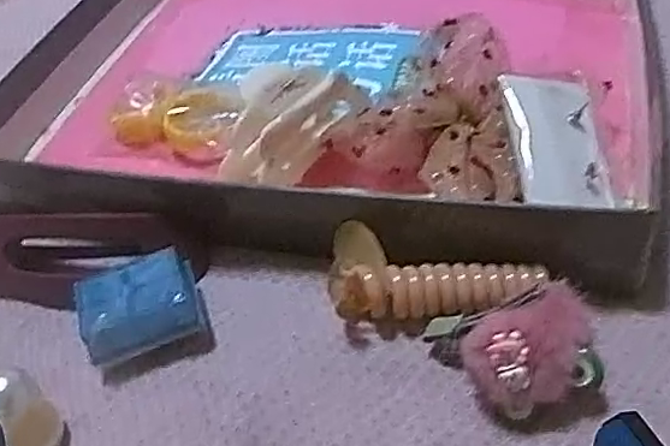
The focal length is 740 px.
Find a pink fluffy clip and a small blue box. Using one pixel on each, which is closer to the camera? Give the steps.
Pink fluffy clip: pixel (528, 351), depth ~ 20.4 cm
Small blue box: pixel (134, 308), depth ~ 25.3 cm
Comparison: 20.4 < 25.3
Closer: pink fluffy clip
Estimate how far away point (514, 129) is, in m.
0.262
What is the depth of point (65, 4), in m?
0.475
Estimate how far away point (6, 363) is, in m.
0.271
